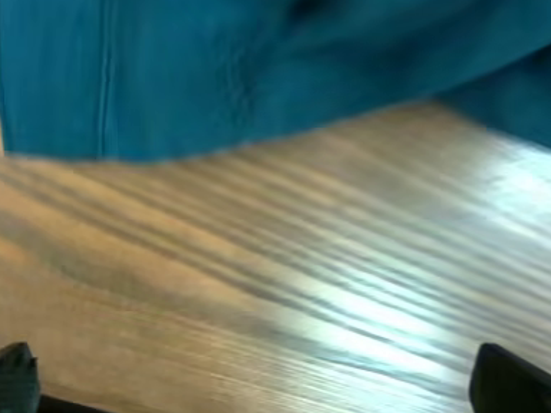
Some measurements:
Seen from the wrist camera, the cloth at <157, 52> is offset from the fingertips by 0.039 m left.
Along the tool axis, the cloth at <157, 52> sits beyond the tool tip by 0.122 m.
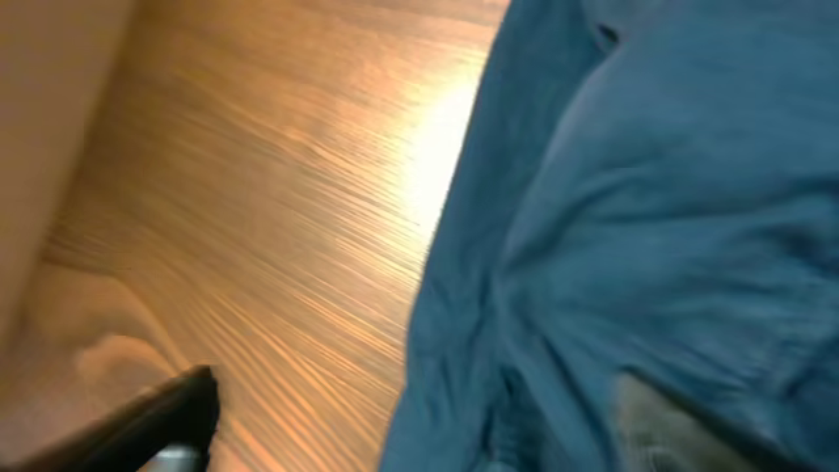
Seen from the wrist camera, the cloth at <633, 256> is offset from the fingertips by 0.108 m right.
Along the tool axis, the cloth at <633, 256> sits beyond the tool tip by 0.116 m.
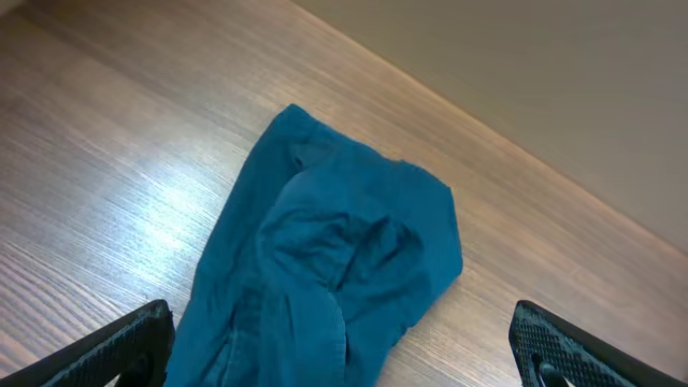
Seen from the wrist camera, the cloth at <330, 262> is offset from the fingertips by 0.016 m left.
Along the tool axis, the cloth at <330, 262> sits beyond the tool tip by 0.260 m.
